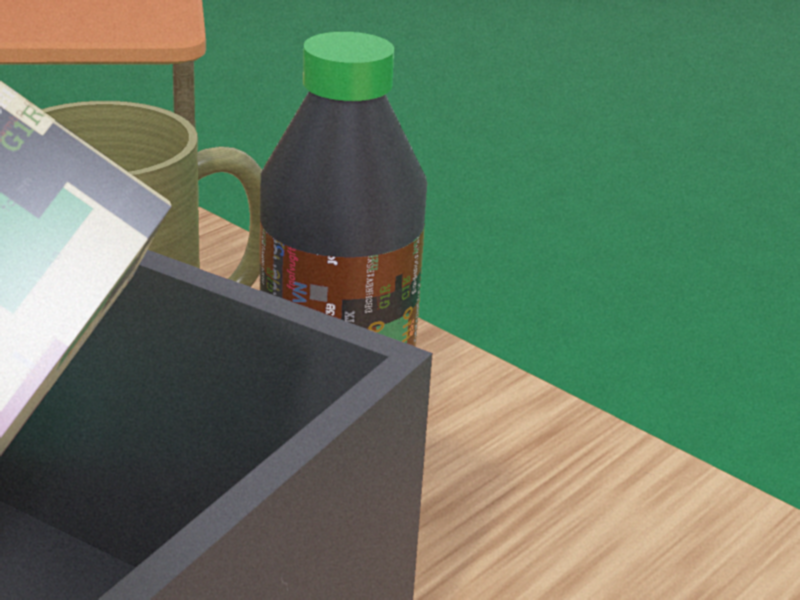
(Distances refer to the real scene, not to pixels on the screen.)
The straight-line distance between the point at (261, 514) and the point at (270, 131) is 96.8 inches.
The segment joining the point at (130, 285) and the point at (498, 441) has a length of 7.4 inches.
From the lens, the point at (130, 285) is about 15.7 inches away.
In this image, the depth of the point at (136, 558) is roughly 17.8 inches.
